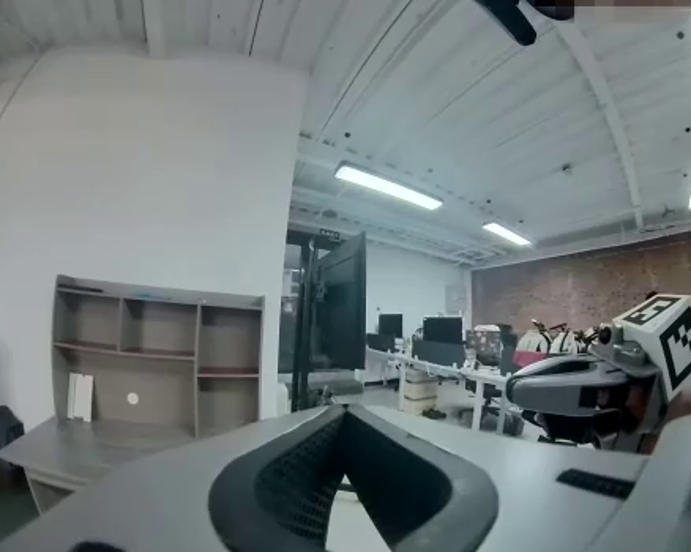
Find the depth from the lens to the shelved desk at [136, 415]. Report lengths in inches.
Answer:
approx. 29.1 inches
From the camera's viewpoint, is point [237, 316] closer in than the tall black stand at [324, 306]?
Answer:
yes
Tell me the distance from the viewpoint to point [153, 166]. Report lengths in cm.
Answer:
approx. 91.2 centimetres
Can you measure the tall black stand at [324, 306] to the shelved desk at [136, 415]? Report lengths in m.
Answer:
approx. 1.189 metres
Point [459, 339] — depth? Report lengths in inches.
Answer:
approx. 91.0 inches
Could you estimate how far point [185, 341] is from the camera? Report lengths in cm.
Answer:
approx. 89.7 centimetres
